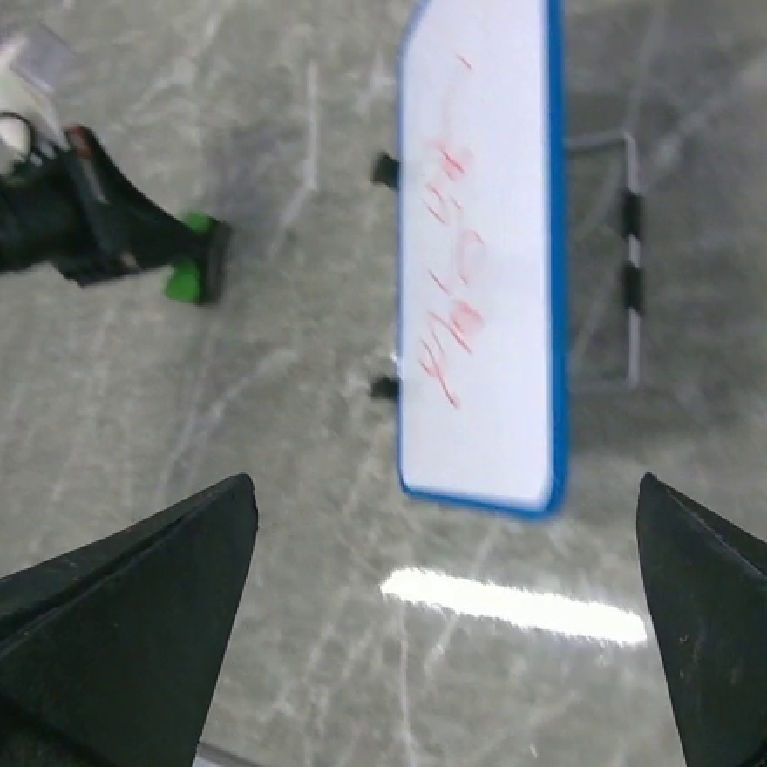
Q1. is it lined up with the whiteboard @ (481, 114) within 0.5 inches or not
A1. nope

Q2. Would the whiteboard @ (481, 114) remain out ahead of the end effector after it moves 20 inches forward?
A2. nope

